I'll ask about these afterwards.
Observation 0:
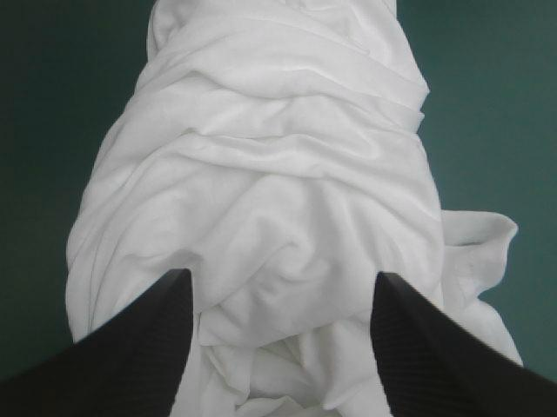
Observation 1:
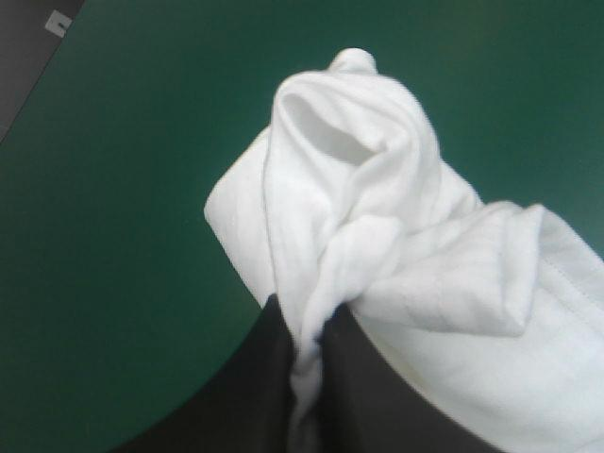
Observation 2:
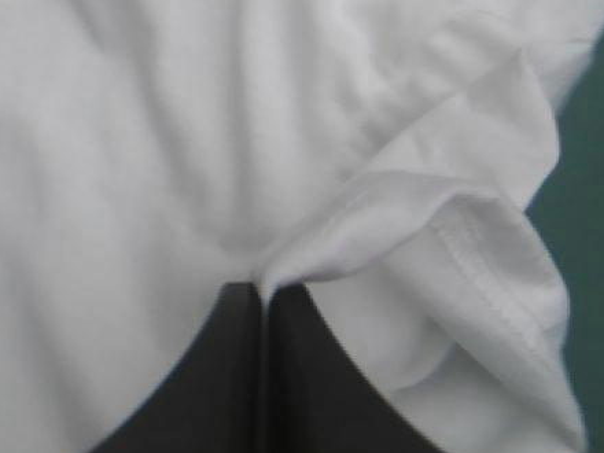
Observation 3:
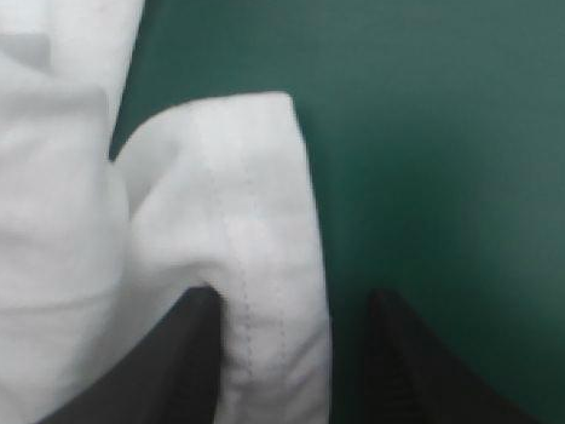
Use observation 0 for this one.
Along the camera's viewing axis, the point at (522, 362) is 0.206 metres out.
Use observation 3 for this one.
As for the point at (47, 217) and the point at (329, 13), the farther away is the point at (329, 13).
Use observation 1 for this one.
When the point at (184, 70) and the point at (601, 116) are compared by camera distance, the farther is the point at (184, 70).
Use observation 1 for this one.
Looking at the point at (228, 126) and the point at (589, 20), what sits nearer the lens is the point at (589, 20).
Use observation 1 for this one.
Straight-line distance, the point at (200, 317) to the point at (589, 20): 0.307 metres.
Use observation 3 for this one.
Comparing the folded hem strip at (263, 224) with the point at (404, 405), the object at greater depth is the folded hem strip at (263, 224).
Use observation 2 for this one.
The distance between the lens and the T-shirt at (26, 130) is 0.227 metres.
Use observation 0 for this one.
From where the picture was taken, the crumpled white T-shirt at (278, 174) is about 0.202 metres away.
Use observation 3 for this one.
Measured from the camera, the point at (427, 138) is 0.124 metres away.
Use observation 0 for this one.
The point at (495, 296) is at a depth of 0.213 metres.
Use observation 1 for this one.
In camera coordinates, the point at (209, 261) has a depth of 0.352 metres.
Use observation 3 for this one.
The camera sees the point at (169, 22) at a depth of 0.133 metres.
